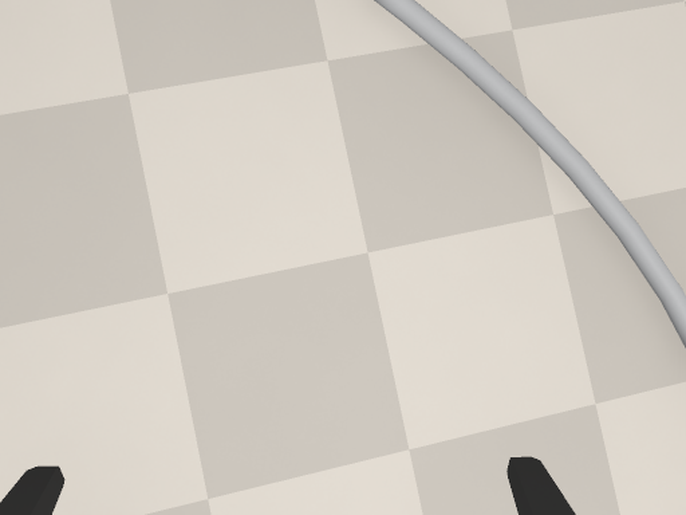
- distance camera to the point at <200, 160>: 14.6 cm
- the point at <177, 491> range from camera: 14.1 cm
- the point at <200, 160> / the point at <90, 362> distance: 6.0 cm
